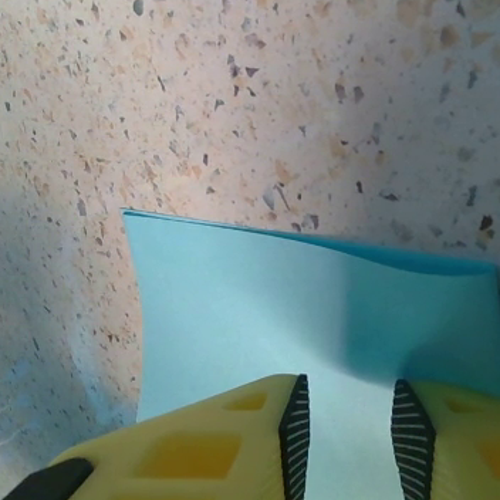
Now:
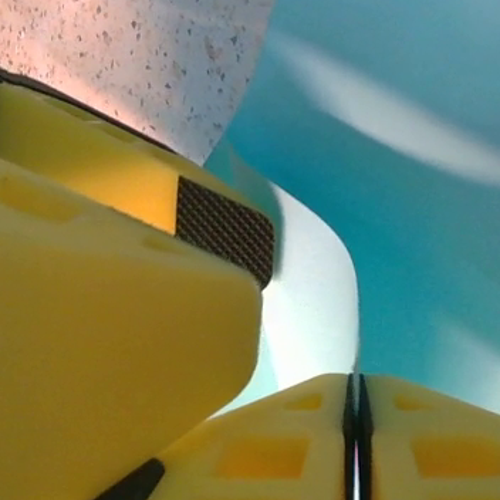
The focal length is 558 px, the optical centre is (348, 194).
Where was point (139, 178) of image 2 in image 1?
out of view
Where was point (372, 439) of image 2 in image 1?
on the gripper
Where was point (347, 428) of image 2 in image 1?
on the gripper
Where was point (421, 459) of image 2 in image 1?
on the gripper
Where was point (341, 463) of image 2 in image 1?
on the gripper
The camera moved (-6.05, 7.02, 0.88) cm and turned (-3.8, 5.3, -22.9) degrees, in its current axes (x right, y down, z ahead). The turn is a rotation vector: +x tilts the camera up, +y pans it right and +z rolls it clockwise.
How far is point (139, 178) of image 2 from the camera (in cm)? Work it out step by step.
In image 1: out of view, so can't triangulate
Estimated depth: about 11.0 cm
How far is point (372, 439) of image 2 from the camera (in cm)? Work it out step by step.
In image 1: it moves with the camera, so can't triangulate
Estimated depth: about 6.7 cm
